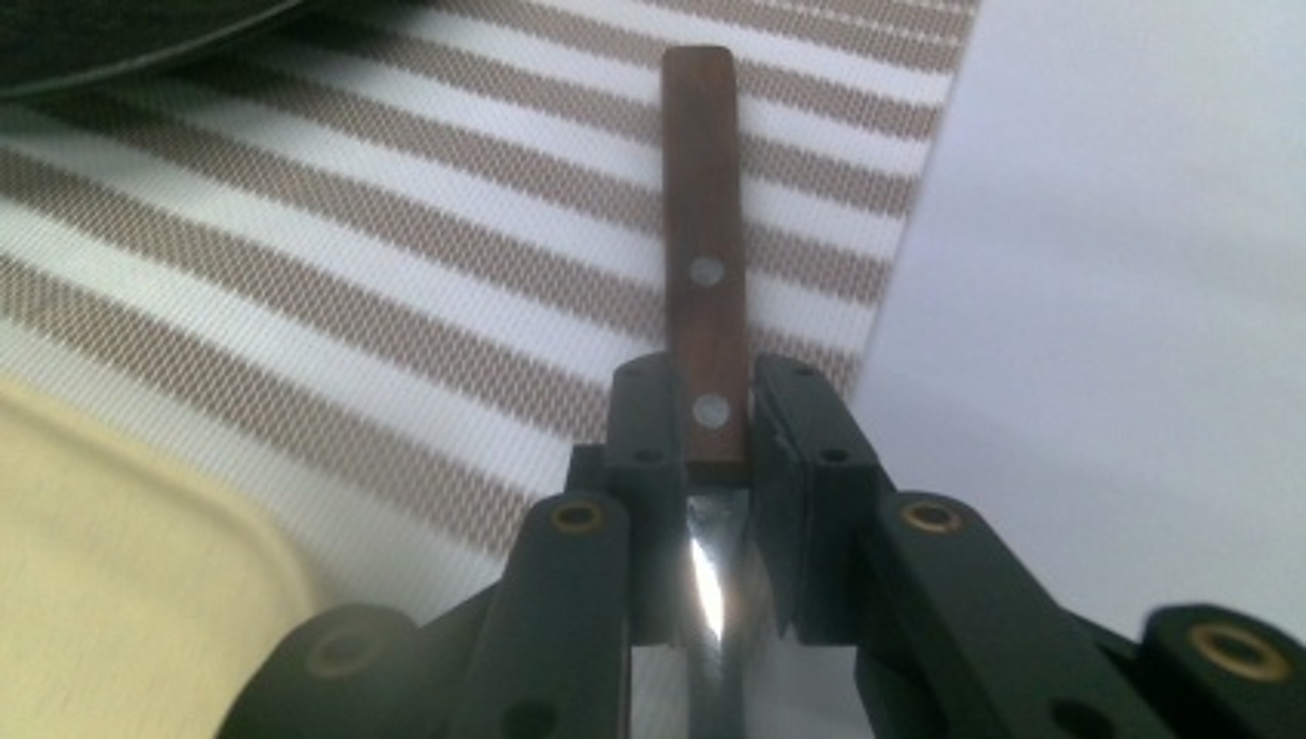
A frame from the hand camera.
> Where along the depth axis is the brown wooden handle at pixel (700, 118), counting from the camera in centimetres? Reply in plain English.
Along the camera's viewing axis, the brown wooden handle at pixel (700, 118) is 12.5cm out.
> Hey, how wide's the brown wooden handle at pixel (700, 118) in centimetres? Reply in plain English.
A grasp on the brown wooden handle at pixel (700, 118) requires a jaw opening of about 1.2cm.
